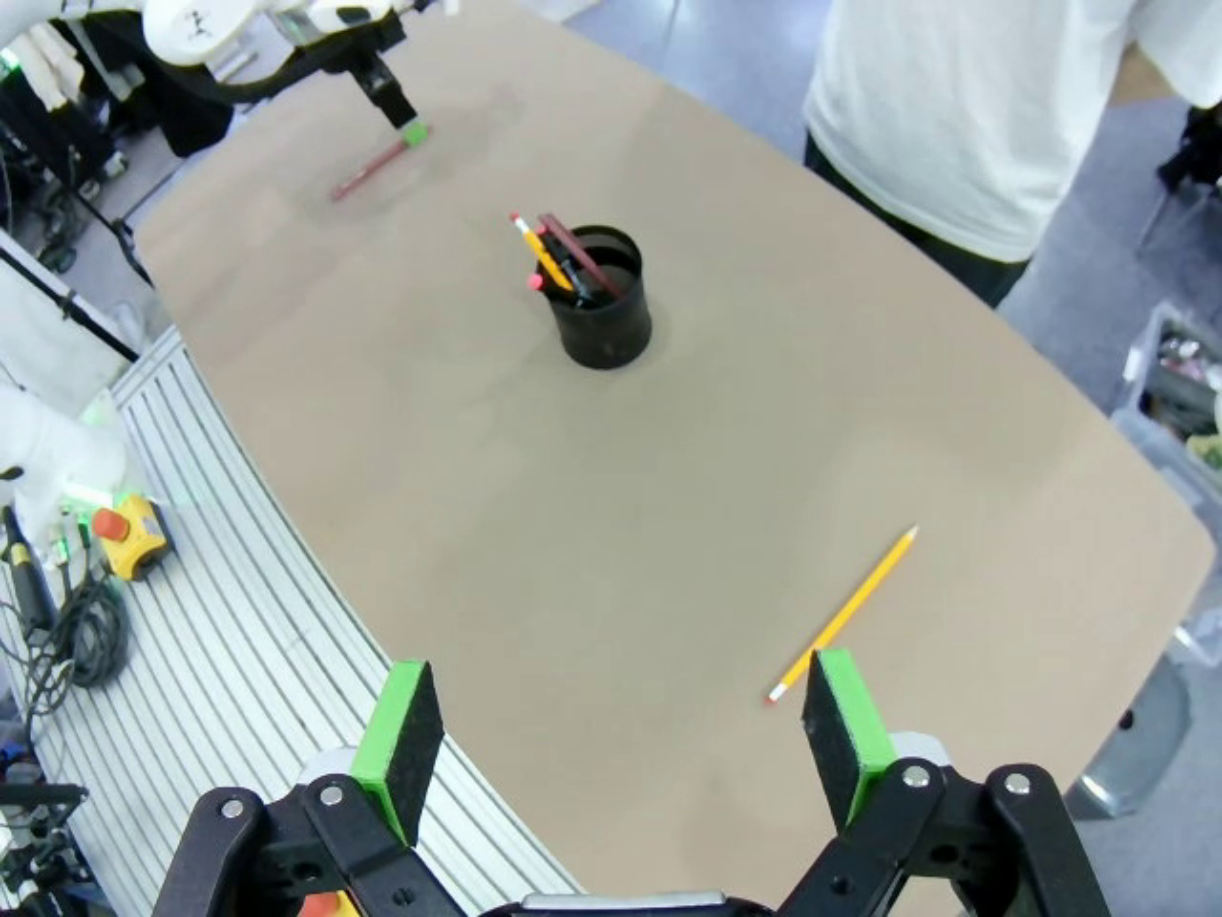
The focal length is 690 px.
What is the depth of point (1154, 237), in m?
1.597
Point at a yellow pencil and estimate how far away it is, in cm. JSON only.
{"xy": [902, 545], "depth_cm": 51.5}
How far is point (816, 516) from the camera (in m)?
0.536
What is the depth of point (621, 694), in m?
0.512
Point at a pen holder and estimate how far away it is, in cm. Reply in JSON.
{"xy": [604, 329], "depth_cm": 53.4}
